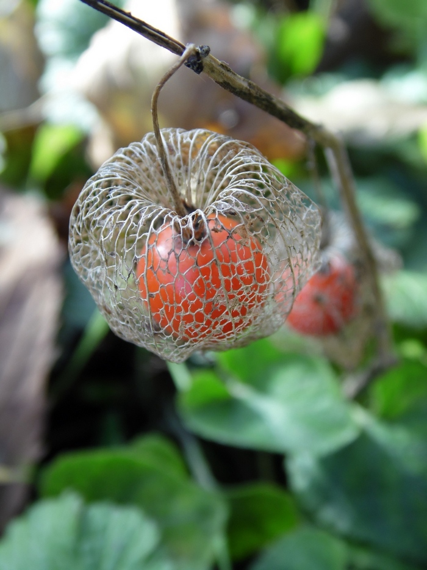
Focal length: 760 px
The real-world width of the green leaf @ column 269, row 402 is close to 2 cm.
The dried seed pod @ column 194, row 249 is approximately 3 cm in width.
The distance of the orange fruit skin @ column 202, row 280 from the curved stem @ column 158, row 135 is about 2 cm.
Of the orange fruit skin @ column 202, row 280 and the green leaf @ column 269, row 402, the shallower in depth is the orange fruit skin.
